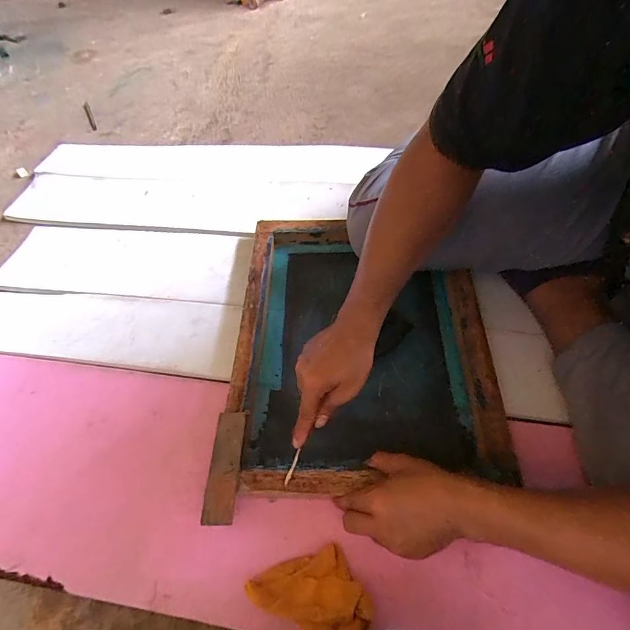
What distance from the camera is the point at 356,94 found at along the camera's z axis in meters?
0.954

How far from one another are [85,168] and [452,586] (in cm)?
99.0

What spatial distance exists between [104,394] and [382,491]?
42.1 centimetres

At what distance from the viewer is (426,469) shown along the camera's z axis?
39.9cm

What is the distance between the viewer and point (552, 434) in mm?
476

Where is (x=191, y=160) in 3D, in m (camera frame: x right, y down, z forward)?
(-0.271, -0.341, 0.825)

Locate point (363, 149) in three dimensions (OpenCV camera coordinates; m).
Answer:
(0.104, -0.355, 0.805)

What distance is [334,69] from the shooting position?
1020 mm

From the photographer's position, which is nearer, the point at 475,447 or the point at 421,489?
the point at 421,489

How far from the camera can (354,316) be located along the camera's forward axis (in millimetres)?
438

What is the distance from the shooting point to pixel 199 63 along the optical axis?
1.082 metres

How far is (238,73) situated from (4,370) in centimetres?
92.8

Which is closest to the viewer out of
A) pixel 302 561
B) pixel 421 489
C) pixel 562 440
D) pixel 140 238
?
pixel 421 489

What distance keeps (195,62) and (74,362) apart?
3.126ft

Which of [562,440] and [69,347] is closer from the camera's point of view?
[562,440]

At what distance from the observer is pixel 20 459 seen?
0.507 metres

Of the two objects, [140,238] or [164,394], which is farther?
[140,238]

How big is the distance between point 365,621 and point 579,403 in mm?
360

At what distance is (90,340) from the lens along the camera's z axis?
595mm

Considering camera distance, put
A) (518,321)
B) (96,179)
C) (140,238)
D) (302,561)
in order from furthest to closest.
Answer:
(96,179), (140,238), (518,321), (302,561)

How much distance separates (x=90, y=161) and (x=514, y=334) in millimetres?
922

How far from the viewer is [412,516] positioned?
0.374 metres

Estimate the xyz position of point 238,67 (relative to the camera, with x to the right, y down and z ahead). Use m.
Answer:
(-0.216, -0.699, 1.059)
